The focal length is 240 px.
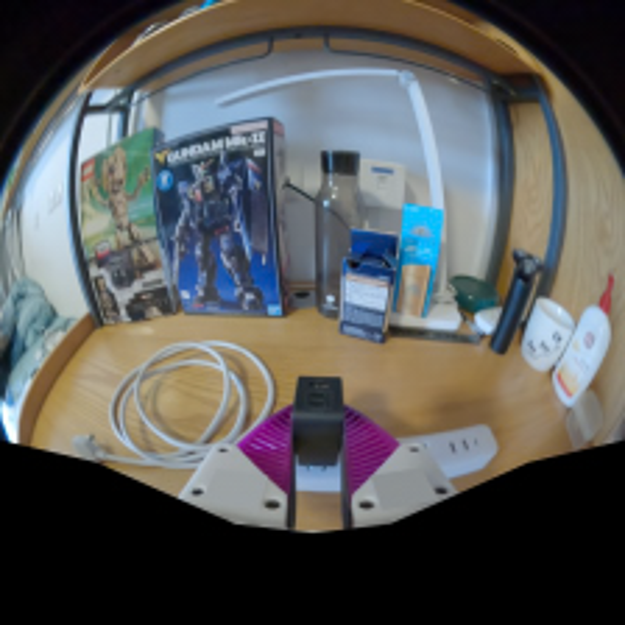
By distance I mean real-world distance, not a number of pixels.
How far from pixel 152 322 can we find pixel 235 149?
33.7 cm

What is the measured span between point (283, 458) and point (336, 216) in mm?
294

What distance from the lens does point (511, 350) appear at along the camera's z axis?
0.978 feet

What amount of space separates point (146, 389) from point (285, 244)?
0.30 meters

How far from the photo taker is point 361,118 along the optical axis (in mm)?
353

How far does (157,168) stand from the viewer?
25.5 centimetres

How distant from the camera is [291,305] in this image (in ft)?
1.41

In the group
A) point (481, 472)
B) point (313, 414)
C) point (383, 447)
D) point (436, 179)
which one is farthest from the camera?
point (436, 179)

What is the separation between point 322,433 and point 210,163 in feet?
1.08

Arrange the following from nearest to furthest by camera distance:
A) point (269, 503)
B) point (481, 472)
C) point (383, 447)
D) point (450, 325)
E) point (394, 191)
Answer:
point (269, 503), point (383, 447), point (481, 472), point (450, 325), point (394, 191)

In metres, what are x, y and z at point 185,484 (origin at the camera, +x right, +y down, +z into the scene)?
(-0.119, 0.161, 0.158)

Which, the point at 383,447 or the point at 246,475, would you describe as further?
the point at 383,447

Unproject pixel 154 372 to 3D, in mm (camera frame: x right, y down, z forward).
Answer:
(-219, 84, 278)

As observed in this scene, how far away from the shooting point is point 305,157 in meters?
0.40

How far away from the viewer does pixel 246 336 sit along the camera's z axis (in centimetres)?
35.5

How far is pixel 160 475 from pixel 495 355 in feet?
1.51

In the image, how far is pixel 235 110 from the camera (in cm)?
34.6

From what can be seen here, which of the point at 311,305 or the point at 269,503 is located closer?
the point at 269,503

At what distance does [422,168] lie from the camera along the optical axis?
39.5cm

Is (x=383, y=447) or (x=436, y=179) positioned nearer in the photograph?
(x=383, y=447)

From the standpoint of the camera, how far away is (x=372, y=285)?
0.29 m

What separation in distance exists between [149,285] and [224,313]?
0.16m

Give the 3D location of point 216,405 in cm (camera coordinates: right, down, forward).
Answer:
(-10.9, 10.6, 24.5)
